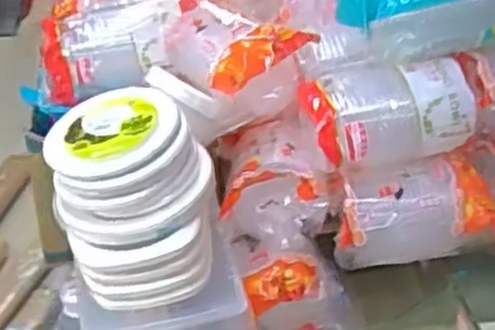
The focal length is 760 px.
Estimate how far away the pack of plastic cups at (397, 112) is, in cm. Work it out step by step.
Edges: (309, 123), (477, 103)
Actual size ≈ 20.2 cm
Apparent size = √((477 - 309)² + (123 - 103)²) = 169 px
Distance = focal length × actual size / apparent size = 760 × 20.2 / 169 = 90.8 cm
